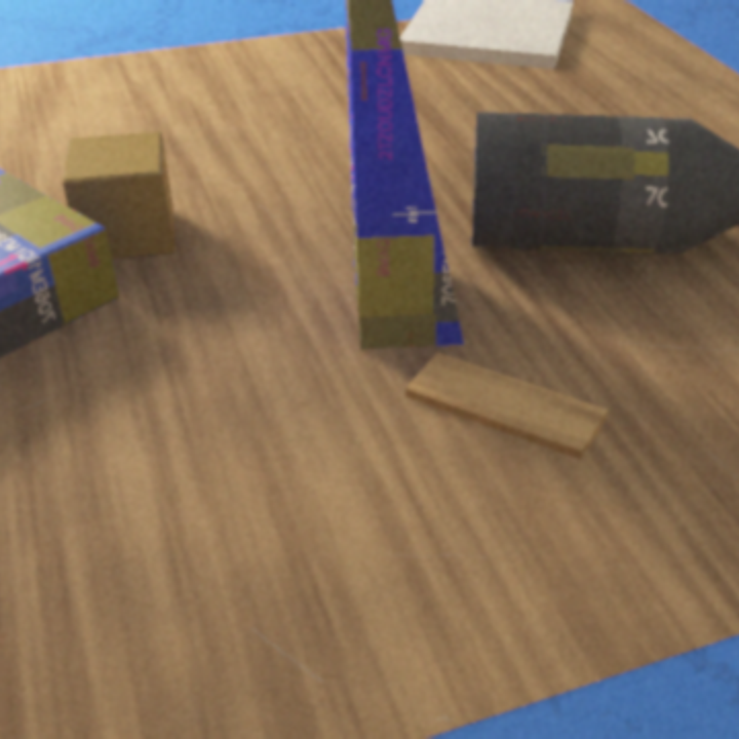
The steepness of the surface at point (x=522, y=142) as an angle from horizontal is 29 deg.
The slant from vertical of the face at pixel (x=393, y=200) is 0 deg.
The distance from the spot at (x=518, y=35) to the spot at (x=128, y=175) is 275 millimetres.
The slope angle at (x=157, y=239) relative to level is 90 deg.
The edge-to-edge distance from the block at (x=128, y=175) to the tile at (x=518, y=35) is 197 millimetres.
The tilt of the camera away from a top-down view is 52 deg.
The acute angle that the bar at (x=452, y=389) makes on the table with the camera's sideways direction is 31 deg.
